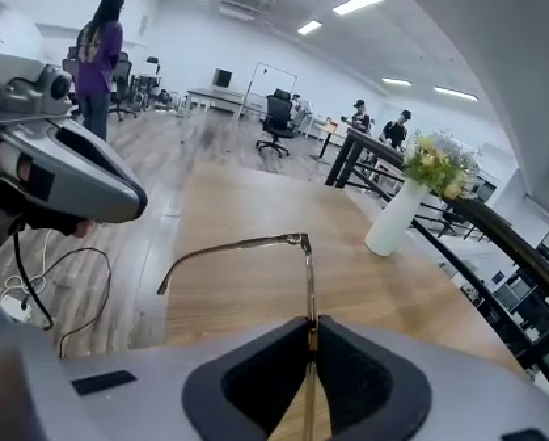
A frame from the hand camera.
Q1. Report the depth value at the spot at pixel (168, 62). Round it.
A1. 4.3m

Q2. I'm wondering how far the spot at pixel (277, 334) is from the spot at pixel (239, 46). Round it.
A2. 6.5m

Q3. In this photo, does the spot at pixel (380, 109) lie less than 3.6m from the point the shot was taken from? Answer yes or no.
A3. no

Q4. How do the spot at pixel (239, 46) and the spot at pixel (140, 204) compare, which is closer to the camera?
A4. the spot at pixel (140, 204)

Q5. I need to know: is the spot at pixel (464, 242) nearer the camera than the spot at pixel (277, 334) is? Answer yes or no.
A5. no

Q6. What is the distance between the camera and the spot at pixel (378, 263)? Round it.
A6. 0.5m

